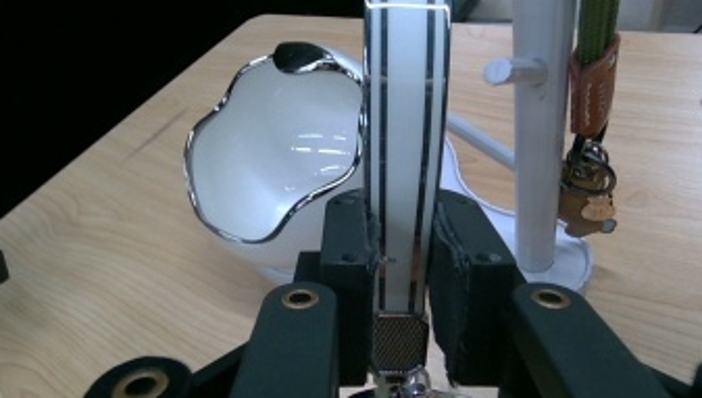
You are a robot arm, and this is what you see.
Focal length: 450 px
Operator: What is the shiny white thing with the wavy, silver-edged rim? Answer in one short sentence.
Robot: It is a white bowl-like container with a wavy silver rim.
Operator: I'm trying to figure out how much farther back the white stand @ 544,111 is than the green lanyard @ 594,17. Any idea?
Robot: The extra depth of the white stand @ 544,111 over the green lanyard @ 594,17 is 2.9cm.
Operator: Which is at less depth: the surface at 667,98 or the surface at 644,11?
Robot: When the surface at 667,98 and the surface at 644,11 are compared by distance to the camera, the closer is the surface at 667,98.
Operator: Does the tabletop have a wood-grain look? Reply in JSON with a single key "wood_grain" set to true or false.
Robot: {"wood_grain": true}
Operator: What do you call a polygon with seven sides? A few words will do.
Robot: A heptagon
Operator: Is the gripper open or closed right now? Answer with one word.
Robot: Closed
Operator: The surface at 678,307 or the surface at 119,161, farther from camera?
Robot: In this photo, of the surface at 678,307 and the surface at 119,161, the more distant one is the surface at 119,161.
